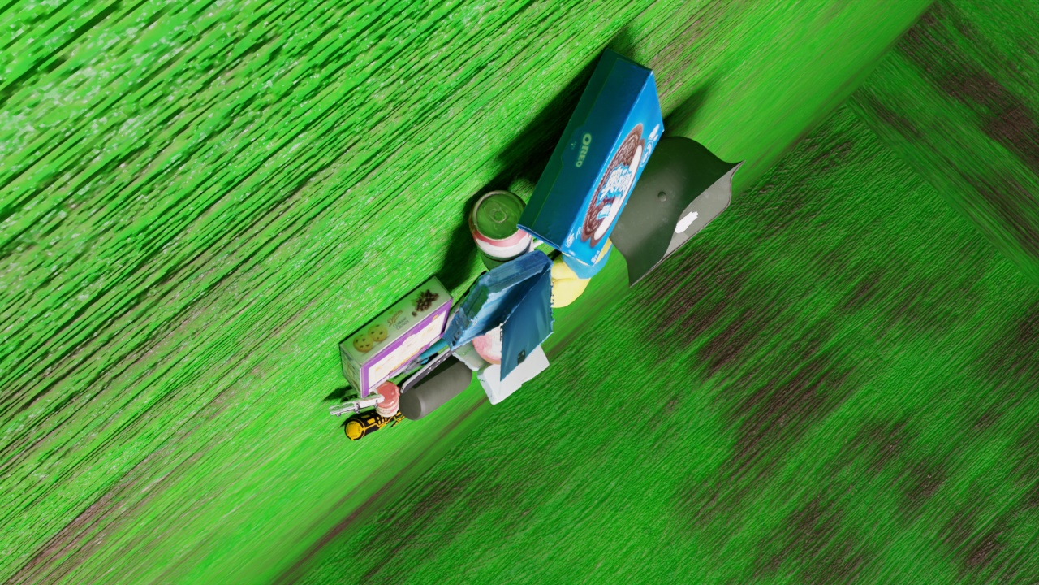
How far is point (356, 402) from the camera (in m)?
1.036
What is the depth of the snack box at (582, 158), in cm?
82.9
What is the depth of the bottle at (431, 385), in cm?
135.3
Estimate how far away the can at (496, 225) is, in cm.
85.9
